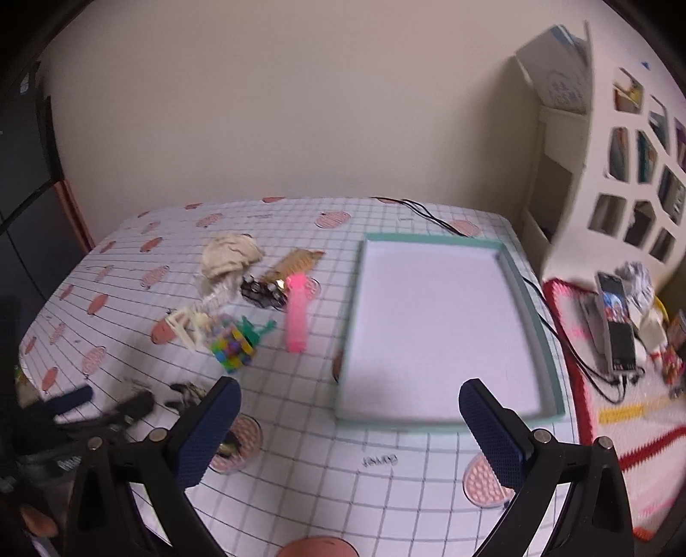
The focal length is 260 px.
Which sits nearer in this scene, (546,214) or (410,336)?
(410,336)

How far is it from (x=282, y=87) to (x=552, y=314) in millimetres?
718

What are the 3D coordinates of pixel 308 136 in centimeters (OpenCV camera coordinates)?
(-9.7, -40.5, 55.0)

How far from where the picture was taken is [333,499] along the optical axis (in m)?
0.18

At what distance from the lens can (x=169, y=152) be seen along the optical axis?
620mm

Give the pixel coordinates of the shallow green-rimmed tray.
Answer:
[433,330]

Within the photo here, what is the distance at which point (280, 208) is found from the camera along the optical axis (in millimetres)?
559

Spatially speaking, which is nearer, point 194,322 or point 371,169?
point 194,322

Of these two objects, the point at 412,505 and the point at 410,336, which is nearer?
the point at 412,505

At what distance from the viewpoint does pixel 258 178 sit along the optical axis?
25.72 inches

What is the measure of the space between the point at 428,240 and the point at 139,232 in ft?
2.60

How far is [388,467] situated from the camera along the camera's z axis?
0.20 metres

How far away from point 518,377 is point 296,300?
0.28 m

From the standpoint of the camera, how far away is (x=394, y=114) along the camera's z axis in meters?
0.47

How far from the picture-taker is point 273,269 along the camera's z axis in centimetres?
35.5

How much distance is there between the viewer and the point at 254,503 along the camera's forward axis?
0.17m

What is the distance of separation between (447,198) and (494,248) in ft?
0.89

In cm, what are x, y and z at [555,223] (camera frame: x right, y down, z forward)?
(54.2, -20.8, 51.1)
